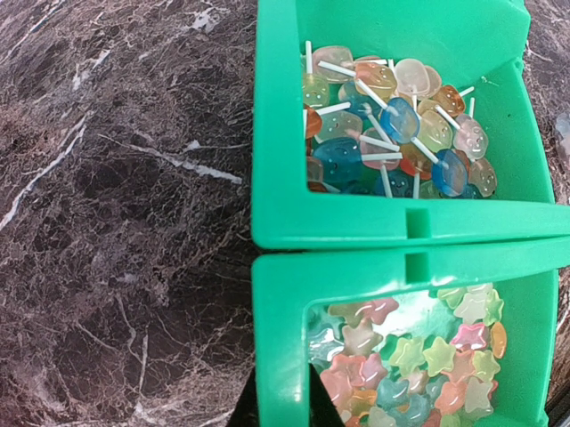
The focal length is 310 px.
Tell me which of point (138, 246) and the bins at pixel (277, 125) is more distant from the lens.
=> Of point (138, 246) and the bins at pixel (277, 125), the one farther from the camera is point (138, 246).
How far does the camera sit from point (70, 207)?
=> Along the camera's viewing axis, point (70, 207) is 189 millimetres out.
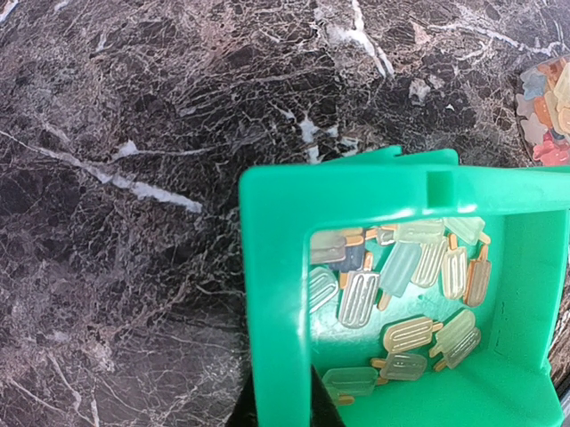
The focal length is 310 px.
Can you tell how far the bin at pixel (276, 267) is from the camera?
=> The bin at pixel (276, 267) lies at roughly 47 millimetres from the camera.
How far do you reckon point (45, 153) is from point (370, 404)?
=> The estimated distance from point (370, 404) to point (45, 153) is 196 millimetres.
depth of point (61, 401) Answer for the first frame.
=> Looking through the camera, point (61, 401) is about 171 millimetres away.
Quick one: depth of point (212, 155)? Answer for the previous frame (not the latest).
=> Measured from the camera, point (212, 155) is 196 millimetres away.
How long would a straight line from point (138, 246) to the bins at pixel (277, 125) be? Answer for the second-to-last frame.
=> The distance from point (138, 246) to the bins at pixel (277, 125) is 163 millimetres.
